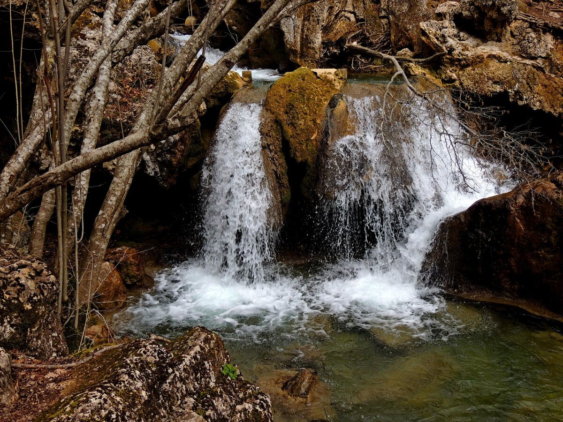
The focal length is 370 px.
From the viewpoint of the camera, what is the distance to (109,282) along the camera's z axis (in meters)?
5.95

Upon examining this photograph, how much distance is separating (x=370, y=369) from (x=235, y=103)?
582 centimetres

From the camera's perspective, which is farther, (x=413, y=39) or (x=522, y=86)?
(x=413, y=39)

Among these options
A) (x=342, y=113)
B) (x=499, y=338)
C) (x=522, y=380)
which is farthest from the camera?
(x=342, y=113)

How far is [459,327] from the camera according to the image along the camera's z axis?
16.8 feet

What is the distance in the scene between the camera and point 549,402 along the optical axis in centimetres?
379

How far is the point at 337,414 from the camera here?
3658mm

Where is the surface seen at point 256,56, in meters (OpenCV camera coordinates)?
(-0.84, -5.15, 12.23)

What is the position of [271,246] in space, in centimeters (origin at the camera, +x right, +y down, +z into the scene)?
(-19, 72, 732)

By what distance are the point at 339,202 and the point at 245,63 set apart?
757 centimetres

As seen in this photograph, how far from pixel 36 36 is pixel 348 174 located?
5.54m

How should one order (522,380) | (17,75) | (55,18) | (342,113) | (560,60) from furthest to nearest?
(560,60), (342,113), (17,75), (522,380), (55,18)

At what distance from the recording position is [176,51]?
9.23 m

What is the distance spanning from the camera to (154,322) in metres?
5.53

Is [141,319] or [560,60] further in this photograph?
[560,60]

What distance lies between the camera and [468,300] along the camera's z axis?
5.78 metres

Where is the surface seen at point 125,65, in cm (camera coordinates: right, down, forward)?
(-279, -260, 655)

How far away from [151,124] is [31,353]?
1602 mm

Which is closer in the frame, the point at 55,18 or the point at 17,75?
the point at 55,18

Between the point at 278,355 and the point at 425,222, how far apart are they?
153 inches

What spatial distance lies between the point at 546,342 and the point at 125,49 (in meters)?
6.50

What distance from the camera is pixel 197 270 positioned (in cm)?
744

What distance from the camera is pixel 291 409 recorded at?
3.69m
